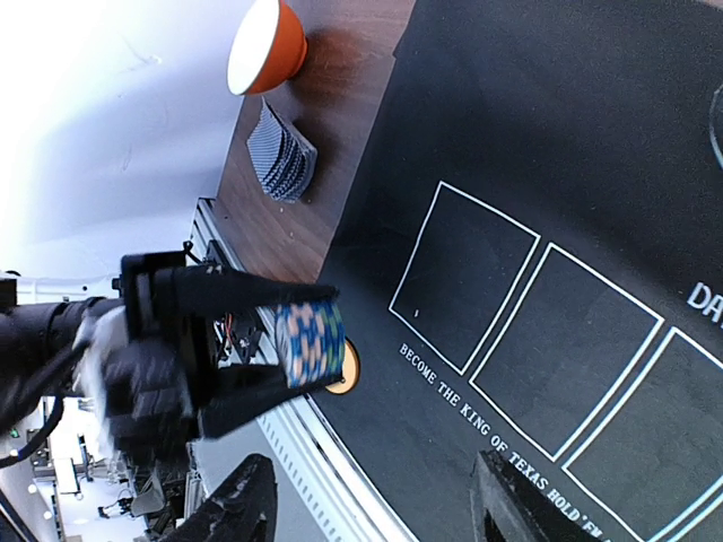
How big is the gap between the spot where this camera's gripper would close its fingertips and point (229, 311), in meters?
0.105

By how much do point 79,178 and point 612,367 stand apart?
67.9cm

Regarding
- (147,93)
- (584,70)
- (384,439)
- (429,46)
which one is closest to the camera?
(584,70)

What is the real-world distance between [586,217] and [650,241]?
35 mm

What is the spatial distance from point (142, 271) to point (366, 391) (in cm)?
18.8

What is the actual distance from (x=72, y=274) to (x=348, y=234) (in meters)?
0.596

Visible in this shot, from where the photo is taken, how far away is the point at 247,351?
1.444 feet

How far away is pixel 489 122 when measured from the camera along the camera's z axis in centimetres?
20.4

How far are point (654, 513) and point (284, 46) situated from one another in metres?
0.455

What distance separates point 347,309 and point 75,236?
54.0cm

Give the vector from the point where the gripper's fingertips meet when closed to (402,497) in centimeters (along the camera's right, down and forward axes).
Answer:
(2.5, 11.5, 15.8)

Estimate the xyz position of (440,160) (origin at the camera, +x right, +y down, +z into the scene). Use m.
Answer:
(0.046, -0.067, 0.232)

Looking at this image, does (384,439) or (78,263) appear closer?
(384,439)

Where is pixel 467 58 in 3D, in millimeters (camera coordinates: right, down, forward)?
(62, -129, 207)

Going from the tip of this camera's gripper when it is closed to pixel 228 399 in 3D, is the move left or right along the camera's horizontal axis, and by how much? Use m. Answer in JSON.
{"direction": "left", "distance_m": 0.068}

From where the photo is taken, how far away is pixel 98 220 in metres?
0.534

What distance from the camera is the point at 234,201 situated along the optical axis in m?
0.494

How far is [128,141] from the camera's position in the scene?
484mm

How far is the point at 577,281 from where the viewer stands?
171mm

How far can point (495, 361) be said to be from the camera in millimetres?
207

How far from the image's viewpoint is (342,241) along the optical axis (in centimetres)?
29.7

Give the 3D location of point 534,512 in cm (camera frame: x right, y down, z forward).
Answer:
(3.3, 4.8, 6.0)

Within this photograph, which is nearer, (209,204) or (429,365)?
(429,365)

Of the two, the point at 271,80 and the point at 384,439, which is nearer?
the point at 384,439

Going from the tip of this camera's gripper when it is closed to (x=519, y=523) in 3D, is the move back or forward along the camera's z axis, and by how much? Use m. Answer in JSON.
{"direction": "back", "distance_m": 0.030}

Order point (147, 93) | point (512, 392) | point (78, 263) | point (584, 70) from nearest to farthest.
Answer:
point (584, 70), point (512, 392), point (147, 93), point (78, 263)

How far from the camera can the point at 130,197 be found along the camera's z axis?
0.542m
